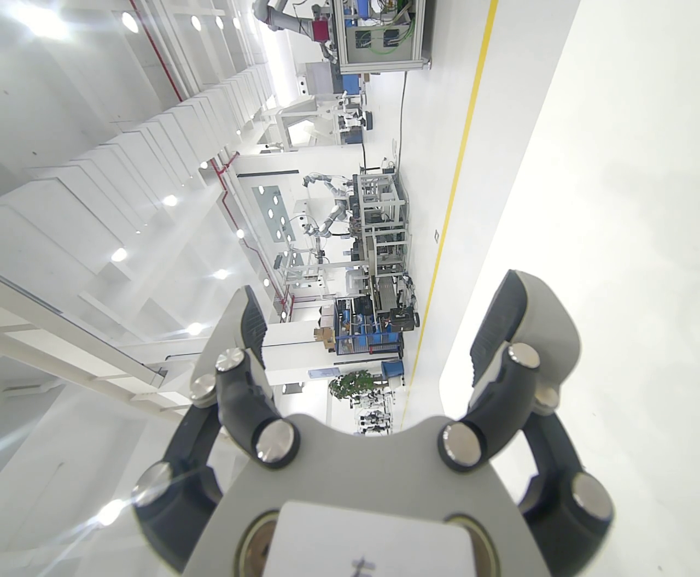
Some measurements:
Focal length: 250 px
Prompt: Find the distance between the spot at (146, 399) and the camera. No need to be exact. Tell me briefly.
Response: Depth: 4.1 m.

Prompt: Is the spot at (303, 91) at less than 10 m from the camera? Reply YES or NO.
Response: YES.

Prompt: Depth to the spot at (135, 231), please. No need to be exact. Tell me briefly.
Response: 3.0 m from the camera.

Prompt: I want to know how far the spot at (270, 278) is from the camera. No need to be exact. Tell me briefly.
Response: I'd say 7.0 m.

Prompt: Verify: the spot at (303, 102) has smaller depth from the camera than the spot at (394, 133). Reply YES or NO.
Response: NO.

